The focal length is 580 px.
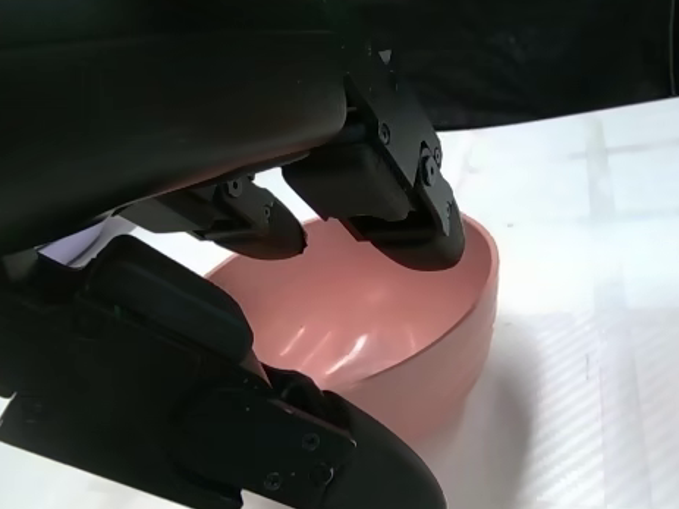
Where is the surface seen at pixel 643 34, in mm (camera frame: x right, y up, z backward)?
(370, 268, -706)

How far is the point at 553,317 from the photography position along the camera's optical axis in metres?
0.240

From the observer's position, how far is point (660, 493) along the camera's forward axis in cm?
15.7

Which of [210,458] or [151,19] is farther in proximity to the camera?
[210,458]

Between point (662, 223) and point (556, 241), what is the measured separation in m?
0.050

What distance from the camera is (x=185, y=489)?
0.095 meters

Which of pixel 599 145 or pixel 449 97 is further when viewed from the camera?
pixel 449 97

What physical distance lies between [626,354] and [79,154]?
0.204m

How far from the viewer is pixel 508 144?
437mm

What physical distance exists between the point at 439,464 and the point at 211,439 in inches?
4.55

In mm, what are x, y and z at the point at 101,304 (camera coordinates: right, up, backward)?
(-35, -7, -86)

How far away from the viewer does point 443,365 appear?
15.7 centimetres

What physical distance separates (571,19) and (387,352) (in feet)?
2.180

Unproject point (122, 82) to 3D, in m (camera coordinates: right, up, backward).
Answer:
(-0.023, 0.018, -0.064)

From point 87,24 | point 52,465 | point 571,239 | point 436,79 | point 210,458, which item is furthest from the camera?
point 436,79

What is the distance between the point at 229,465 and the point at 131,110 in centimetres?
5.9

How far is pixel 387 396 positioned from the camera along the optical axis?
5.86 inches

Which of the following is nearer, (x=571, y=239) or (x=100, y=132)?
(x=100, y=132)

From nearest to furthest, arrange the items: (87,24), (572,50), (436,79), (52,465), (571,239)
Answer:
(87,24)
(52,465)
(571,239)
(572,50)
(436,79)

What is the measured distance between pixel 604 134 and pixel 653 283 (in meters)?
0.196

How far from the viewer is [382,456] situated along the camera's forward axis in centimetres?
10.5

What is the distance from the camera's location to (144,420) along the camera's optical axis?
0.294ft

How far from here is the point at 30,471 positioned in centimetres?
24.2
